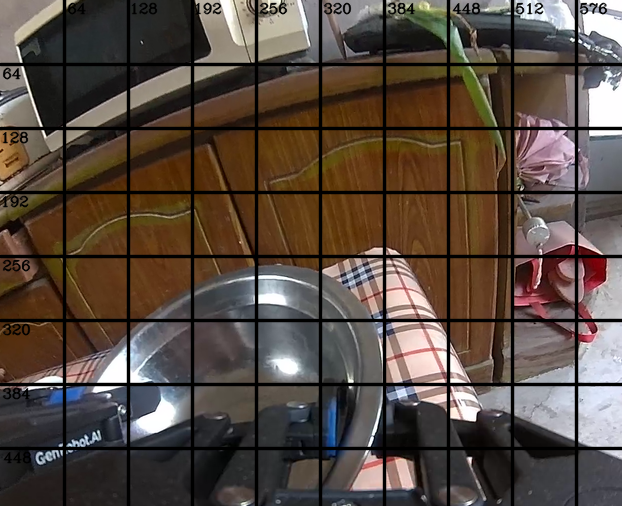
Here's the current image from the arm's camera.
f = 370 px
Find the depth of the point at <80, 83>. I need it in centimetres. 48.3 cm
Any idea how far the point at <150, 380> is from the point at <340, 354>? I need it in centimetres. 10.5 cm
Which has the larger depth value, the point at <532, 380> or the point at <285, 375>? The point at <532, 380>
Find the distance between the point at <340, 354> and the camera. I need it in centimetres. 15.6 cm
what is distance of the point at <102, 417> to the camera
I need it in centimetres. 13.4 cm
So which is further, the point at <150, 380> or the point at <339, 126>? The point at <339, 126>
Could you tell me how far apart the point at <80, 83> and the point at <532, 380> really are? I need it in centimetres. 108.3 cm
